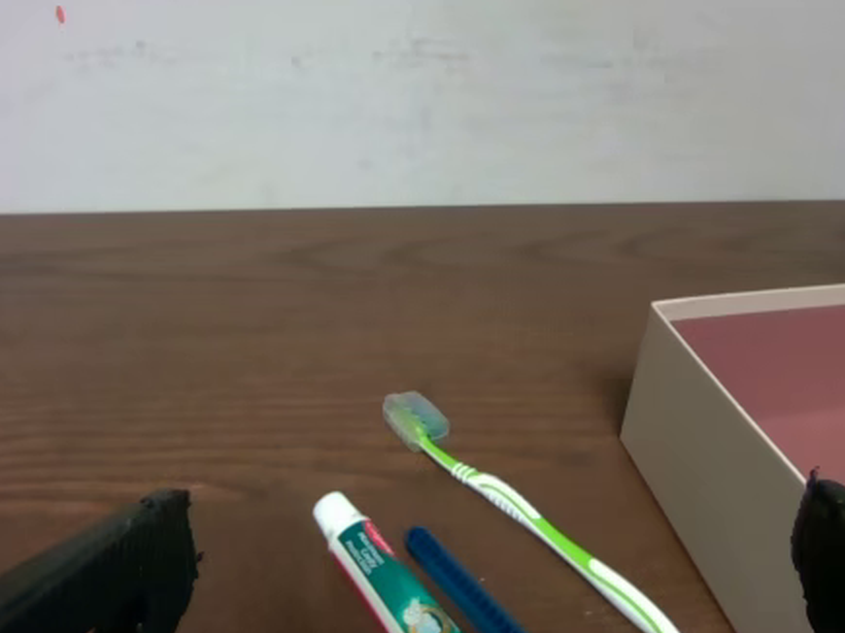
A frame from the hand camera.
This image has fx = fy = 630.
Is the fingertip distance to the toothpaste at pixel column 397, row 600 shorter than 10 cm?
No
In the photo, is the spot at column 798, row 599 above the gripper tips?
No
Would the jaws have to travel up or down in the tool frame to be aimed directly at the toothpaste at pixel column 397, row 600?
Down
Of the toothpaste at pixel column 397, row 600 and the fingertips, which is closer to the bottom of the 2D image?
The toothpaste at pixel column 397, row 600
